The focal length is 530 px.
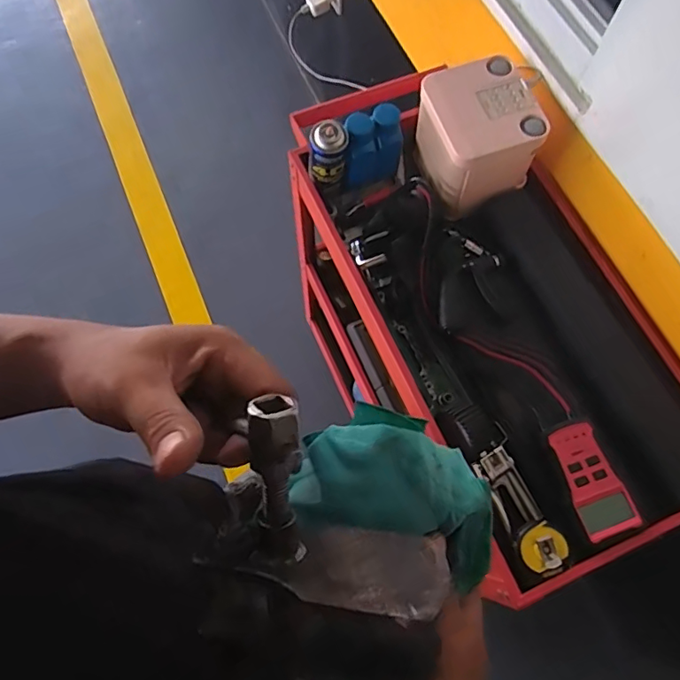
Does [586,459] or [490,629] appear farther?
[490,629]

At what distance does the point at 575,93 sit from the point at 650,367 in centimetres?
38.0

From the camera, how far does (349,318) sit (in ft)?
3.57

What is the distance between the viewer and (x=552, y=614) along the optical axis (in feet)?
3.80

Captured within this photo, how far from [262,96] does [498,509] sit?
1612 mm

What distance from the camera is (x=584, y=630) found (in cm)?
110.6

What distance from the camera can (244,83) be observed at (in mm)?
1834

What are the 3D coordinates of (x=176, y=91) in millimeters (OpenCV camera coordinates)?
(-561, -853, 1830)

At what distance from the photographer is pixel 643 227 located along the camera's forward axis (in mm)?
694

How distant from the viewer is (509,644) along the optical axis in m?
1.19

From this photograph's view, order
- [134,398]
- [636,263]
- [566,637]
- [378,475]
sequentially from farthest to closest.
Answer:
[566,637] → [636,263] → [378,475] → [134,398]

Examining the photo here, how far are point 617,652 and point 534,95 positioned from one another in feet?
3.42

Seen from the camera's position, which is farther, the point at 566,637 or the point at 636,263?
the point at 566,637

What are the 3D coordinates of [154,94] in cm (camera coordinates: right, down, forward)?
(-63.0, -83.5, 181.0)

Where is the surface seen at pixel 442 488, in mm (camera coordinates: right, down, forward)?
(56, 81, 292)

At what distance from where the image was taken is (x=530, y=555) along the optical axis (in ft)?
2.06

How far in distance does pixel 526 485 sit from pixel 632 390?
0.21m

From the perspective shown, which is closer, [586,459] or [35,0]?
[586,459]

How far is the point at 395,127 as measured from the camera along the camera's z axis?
0.74m

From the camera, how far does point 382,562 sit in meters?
0.24

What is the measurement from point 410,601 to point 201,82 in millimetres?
1980

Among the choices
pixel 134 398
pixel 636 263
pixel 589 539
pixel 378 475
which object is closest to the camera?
pixel 134 398

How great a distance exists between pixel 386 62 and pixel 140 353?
132.7cm
